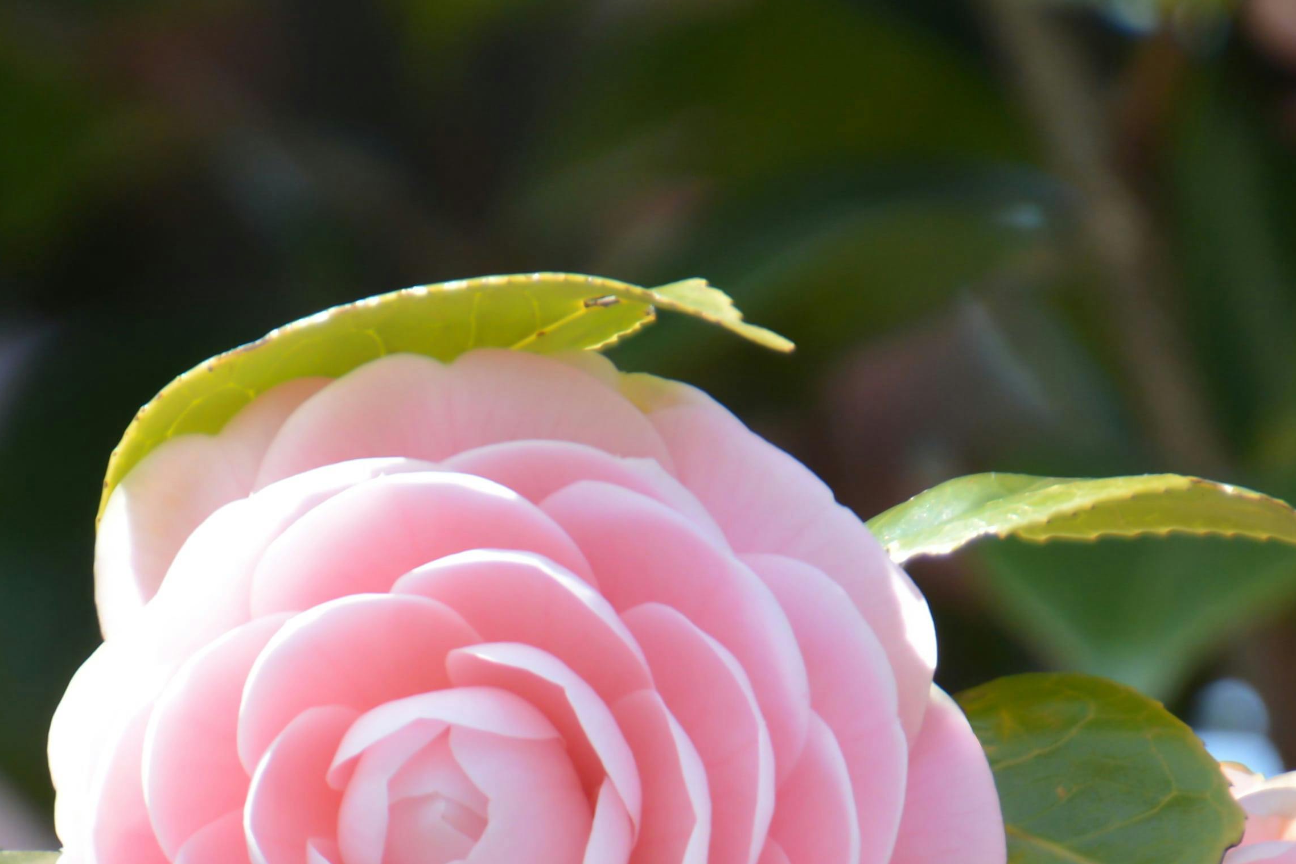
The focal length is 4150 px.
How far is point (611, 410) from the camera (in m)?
0.340
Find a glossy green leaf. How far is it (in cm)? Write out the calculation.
Location: (420, 332)
Endpoints: (112, 448), (727, 298)
Apparent size = √((727 - 112)² + (448 - 298)²) = 633 px
Real size ≈ 5.2 cm
Depth = focal length · real size / apparent size = 4150 · 5.2 / 633 = 34.1 cm
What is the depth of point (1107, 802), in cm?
33.8
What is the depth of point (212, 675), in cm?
32.6
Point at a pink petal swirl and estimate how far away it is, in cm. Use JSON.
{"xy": [505, 851], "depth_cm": 32.6}
